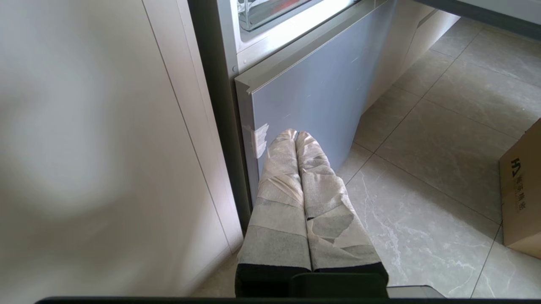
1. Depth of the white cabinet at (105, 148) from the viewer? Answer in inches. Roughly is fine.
It's 17 in away.
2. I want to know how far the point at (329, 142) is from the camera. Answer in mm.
I'd estimate 1030 mm.
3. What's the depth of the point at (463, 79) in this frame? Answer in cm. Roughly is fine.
I'd say 186 cm.
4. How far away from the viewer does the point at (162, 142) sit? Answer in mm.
Maybe 526 mm.
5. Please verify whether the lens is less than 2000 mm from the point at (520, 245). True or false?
true
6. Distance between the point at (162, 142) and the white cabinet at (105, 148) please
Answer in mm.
About 103 mm apart.
